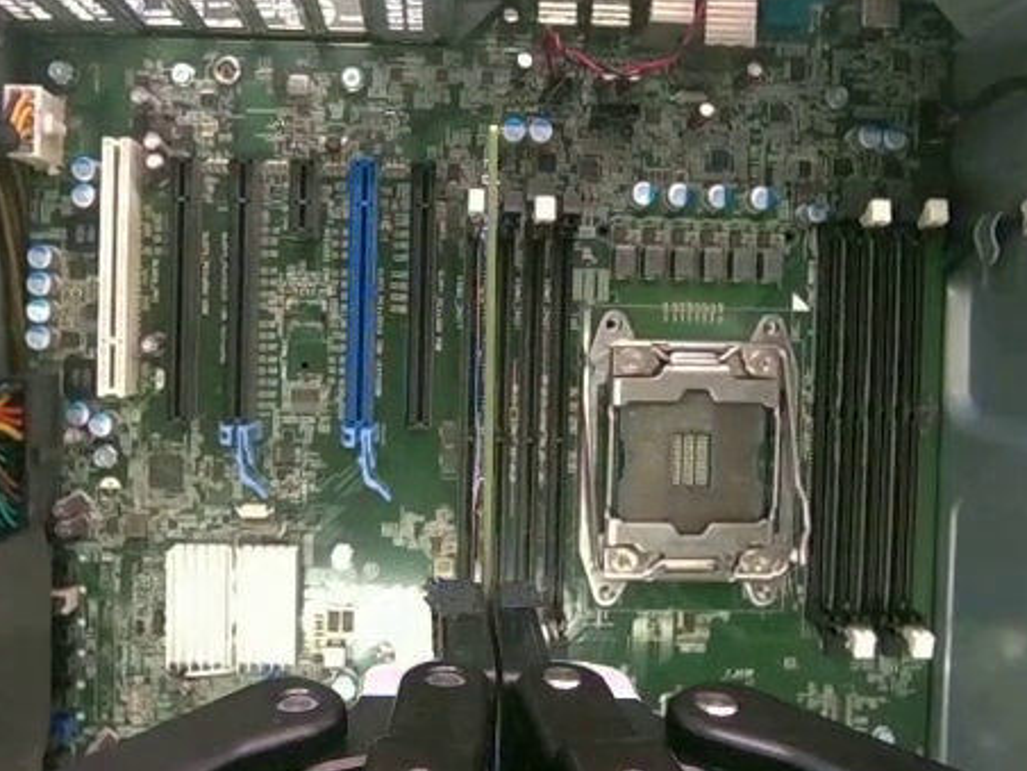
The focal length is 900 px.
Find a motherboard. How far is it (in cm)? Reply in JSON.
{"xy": [396, 319], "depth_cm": 31.0}
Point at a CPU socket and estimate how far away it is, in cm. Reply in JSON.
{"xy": [694, 496], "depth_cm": 31.2}
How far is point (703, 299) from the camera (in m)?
0.314
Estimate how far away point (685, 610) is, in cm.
31.6
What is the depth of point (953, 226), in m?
0.313
